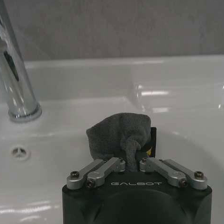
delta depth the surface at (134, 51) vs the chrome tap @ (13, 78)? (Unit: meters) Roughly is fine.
About 0.08 meters.
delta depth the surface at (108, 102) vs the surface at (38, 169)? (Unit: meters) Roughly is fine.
About 0.05 meters.
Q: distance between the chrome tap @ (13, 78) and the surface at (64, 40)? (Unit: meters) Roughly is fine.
About 0.11 meters.
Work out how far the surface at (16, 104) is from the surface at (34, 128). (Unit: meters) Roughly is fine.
About 0.04 meters.
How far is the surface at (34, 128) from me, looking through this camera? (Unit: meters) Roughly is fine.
About 0.29 meters.
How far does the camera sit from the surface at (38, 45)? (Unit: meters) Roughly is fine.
About 0.31 meters.
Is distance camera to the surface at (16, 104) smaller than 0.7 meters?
Yes.
